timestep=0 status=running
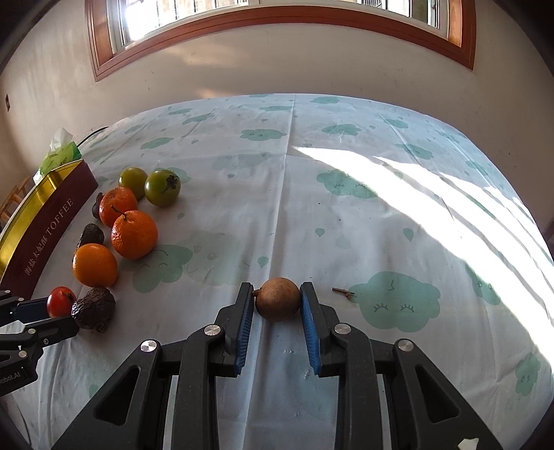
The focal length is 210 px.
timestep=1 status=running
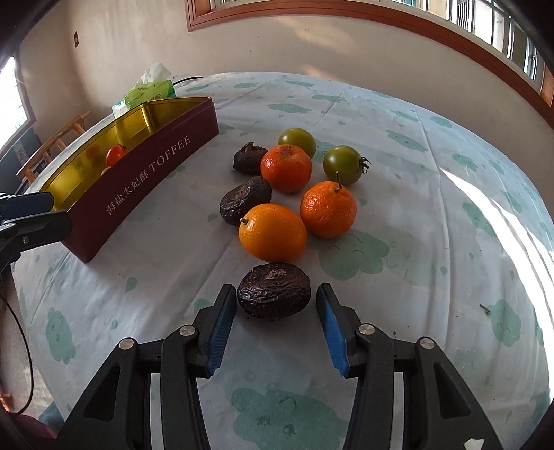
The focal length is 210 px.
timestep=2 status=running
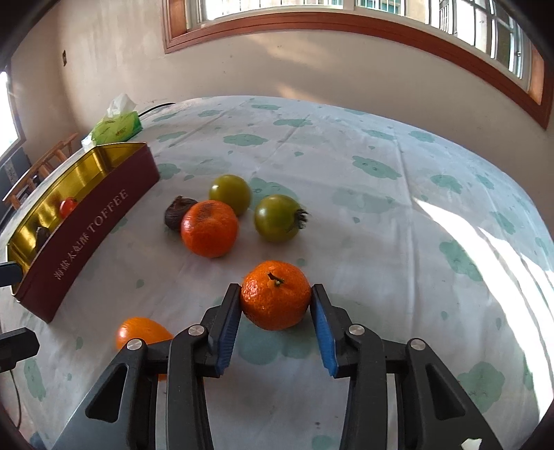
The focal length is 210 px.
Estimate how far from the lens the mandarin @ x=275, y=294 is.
0.099 meters
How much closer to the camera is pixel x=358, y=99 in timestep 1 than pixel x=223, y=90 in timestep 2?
0.344 meters
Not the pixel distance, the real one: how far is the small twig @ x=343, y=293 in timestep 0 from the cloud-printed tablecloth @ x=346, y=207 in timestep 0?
0.080 meters
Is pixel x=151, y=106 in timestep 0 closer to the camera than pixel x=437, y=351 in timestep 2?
no
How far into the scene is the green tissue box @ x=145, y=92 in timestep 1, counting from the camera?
0.322 meters
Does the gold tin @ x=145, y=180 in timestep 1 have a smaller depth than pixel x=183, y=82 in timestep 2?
yes
